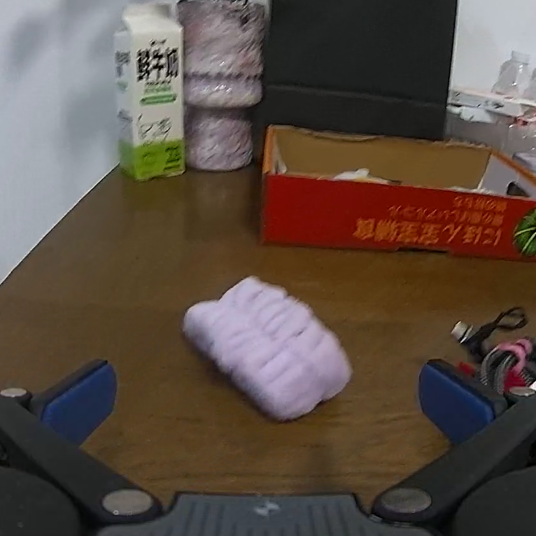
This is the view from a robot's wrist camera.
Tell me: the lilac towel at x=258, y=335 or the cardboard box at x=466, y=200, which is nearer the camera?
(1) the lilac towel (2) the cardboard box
1
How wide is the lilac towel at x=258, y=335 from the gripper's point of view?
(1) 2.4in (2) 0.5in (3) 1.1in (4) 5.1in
1
